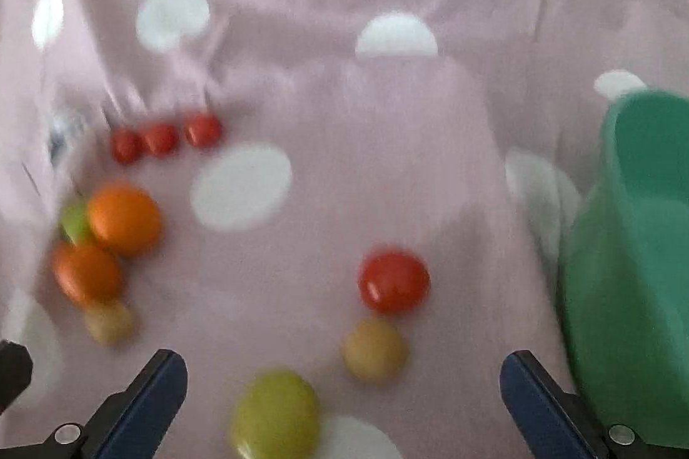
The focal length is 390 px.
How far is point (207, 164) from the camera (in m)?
0.254
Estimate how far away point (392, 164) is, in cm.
22.5
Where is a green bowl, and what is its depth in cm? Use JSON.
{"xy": [657, 269], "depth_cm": 16.7}
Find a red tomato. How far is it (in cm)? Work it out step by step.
Position in the image: (393, 283)
Edges: (358, 281), (429, 281)
Span in pixels = 429 - 358 = 71 px
Actual span: about 3.1 cm
Depth = focal length * actual span / span in pixels = 390 * 3.1 / 71 = 17.0 cm
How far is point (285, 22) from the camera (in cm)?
28.5
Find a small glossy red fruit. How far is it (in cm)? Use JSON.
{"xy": [125, 142], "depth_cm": 25.5}
